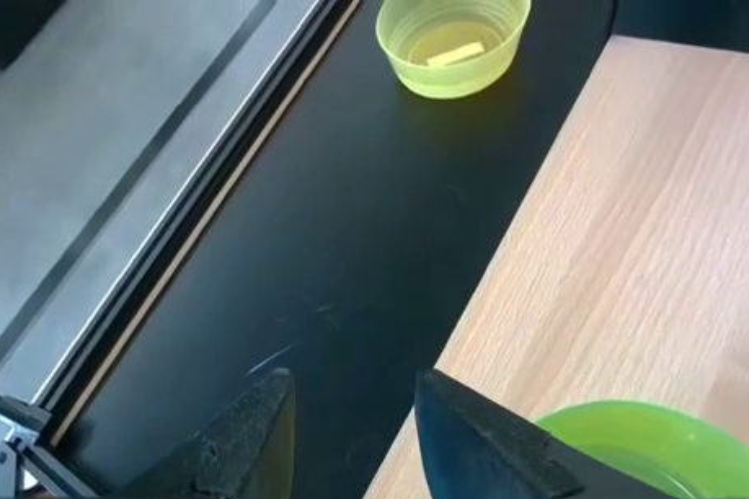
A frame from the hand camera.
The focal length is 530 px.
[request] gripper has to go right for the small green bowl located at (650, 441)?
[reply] yes
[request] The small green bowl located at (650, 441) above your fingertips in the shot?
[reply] No.
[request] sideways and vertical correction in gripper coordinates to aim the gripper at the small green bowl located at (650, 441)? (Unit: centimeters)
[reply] 14.3 cm to the right and 8.4 cm down.
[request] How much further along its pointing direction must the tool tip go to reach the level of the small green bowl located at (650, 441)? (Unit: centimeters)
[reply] Roughly 10.3 cm.
